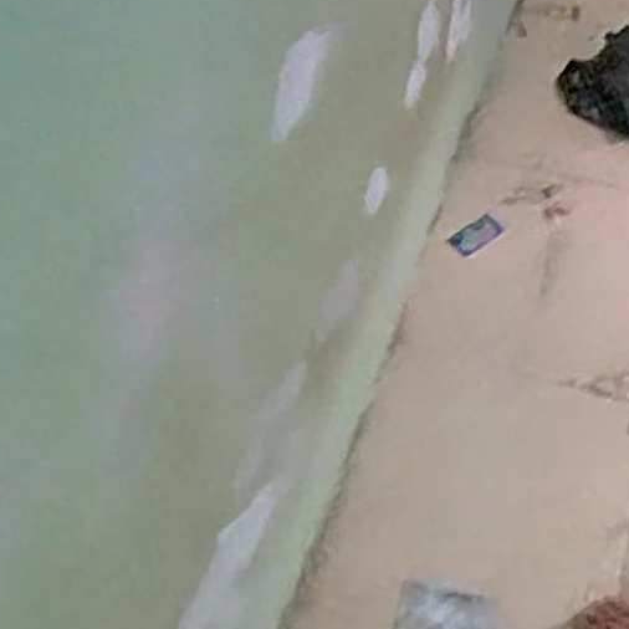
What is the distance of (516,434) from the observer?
4.433 ft

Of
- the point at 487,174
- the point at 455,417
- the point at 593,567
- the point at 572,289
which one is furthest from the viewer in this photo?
the point at 487,174

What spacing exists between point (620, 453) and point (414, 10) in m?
0.788

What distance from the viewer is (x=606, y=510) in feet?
4.165

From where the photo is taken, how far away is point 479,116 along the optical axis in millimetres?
1763

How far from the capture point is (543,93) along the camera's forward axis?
5.928 feet

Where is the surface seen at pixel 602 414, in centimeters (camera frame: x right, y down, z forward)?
(41.1, 14.3, 136.8)

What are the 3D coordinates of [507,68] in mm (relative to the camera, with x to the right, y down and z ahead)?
(364, -462, 1795)

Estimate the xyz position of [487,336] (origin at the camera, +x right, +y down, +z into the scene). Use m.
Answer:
(0.263, 0.033, 1.461)

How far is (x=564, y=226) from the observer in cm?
159.6

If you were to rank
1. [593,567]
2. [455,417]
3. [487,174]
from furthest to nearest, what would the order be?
1. [487,174]
2. [455,417]
3. [593,567]

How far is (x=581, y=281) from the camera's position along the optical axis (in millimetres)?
1525

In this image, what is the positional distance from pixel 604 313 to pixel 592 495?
1.047ft

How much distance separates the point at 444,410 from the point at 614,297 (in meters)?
0.353

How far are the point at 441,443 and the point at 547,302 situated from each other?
1.017ft

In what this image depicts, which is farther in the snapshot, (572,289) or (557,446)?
(572,289)

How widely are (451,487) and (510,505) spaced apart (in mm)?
81

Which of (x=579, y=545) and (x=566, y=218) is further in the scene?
(x=566, y=218)

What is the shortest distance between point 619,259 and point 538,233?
0.138 m

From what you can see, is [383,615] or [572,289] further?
[572,289]

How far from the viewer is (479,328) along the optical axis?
1470 mm

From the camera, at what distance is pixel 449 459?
1.333 m

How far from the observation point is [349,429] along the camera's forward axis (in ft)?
4.433
